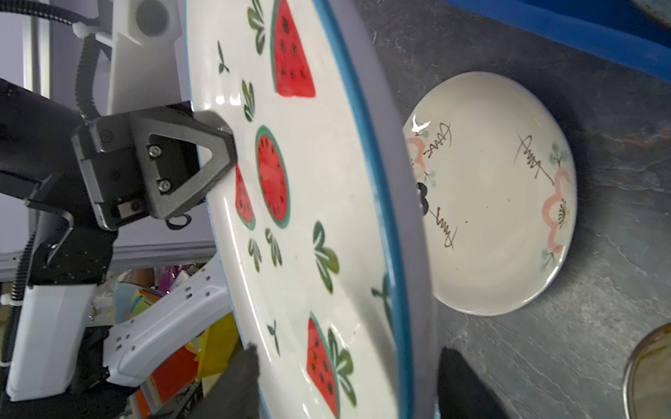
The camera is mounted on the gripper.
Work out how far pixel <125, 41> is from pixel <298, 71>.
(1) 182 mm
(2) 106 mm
1
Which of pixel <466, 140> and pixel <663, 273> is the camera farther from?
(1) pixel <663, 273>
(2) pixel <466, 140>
2
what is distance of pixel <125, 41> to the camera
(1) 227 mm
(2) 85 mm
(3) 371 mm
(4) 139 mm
1
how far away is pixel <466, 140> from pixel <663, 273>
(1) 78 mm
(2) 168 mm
2
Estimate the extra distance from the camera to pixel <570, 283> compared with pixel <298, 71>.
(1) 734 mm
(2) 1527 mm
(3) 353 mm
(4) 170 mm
4
